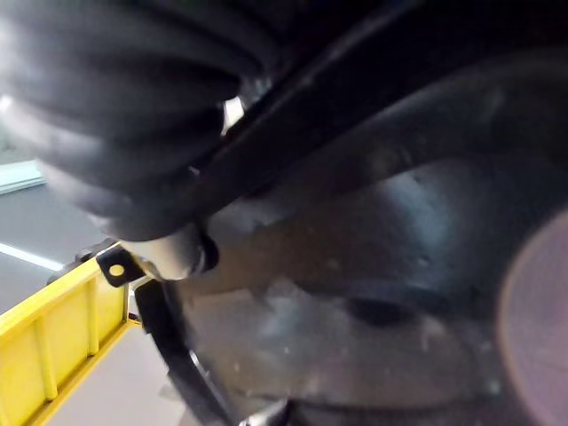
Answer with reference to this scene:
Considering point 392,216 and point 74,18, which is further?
point 392,216

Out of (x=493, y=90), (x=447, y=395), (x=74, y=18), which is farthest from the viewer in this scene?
(x=447, y=395)

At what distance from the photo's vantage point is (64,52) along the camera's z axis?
0.052 metres

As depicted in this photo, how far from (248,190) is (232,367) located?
0.112m

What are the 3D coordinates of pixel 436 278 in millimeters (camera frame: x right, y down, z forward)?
(63, 19, 107)

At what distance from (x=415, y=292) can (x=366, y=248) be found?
0.030 metres

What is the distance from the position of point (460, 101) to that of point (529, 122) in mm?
24

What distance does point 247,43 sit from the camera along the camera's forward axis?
0.061 metres

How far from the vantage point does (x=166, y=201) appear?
91mm

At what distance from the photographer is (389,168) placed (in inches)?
3.40

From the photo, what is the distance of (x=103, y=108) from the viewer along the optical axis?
0.197 feet

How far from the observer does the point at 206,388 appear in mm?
176

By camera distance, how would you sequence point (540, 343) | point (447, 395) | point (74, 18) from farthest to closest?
1. point (447, 395)
2. point (540, 343)
3. point (74, 18)

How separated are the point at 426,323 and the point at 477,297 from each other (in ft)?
0.069

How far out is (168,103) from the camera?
63 mm

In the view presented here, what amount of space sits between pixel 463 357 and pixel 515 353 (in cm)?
1.6

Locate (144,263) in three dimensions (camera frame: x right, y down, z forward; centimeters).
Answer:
(-5.8, 1.6, 12.9)

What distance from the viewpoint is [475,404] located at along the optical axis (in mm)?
109

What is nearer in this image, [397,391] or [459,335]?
[459,335]

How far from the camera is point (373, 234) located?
0.458 feet

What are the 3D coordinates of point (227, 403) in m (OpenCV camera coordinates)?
(-0.025, 0.101, 0.162)
